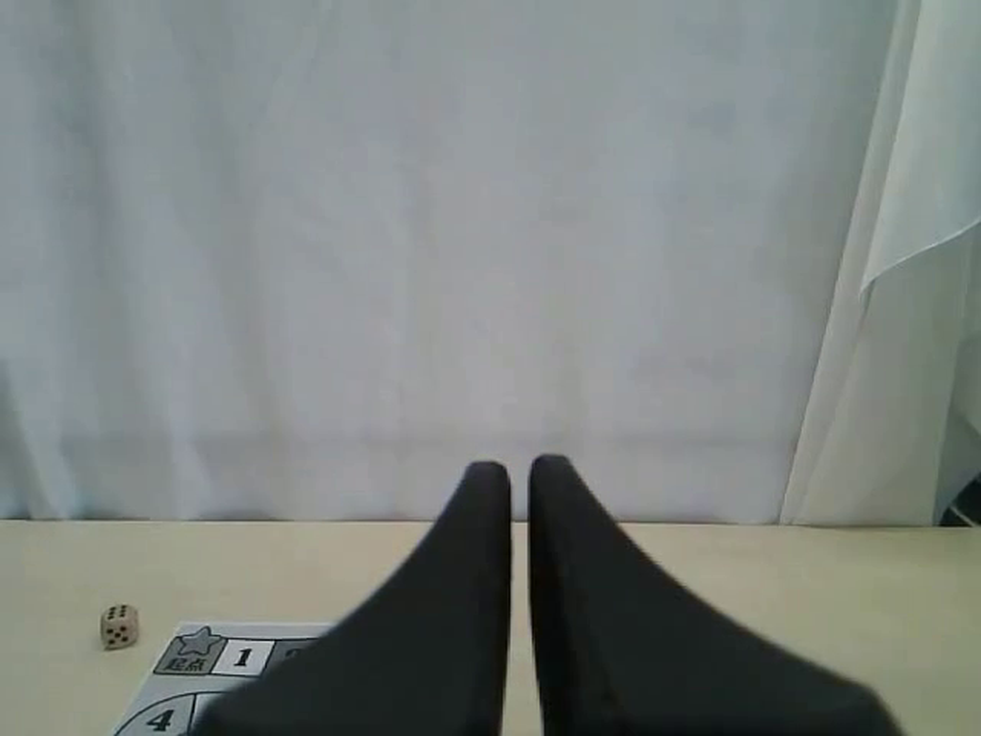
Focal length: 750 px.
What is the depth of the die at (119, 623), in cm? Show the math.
Physical size: about 4.0 cm
Edges: (119, 604), (119, 647)
Apparent size = 647 - 604 = 43 px
Depth = focal length * physical size / apparent size = 750 * 4.0 / 43 = 69.8 cm
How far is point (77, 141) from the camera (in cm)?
79.9
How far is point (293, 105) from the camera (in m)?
0.780
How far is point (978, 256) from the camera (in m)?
0.805
